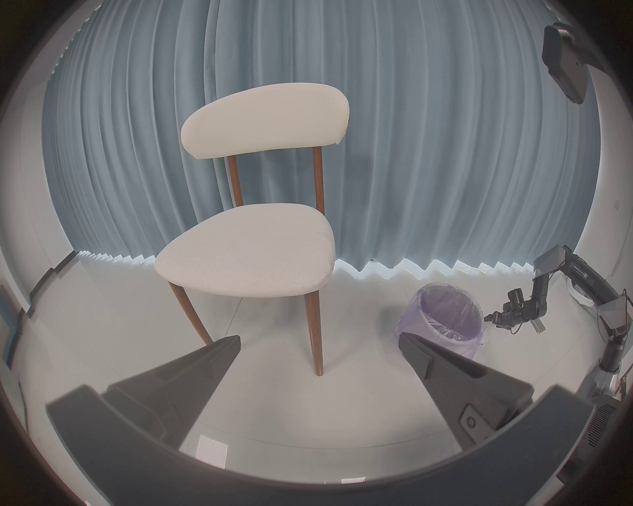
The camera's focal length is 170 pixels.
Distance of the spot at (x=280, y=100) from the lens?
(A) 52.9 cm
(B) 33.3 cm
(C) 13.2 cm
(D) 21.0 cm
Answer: B
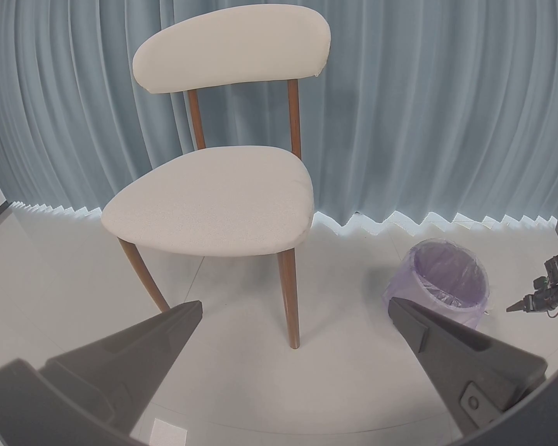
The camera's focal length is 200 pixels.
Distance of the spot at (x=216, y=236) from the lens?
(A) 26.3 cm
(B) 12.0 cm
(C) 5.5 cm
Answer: A
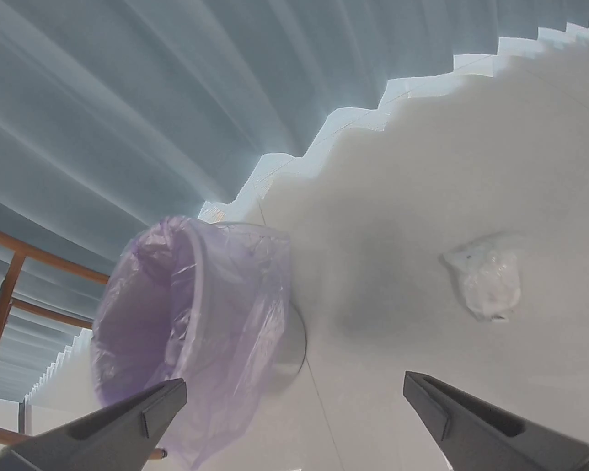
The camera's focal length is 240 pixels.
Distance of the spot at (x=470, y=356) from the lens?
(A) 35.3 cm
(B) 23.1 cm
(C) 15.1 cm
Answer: B
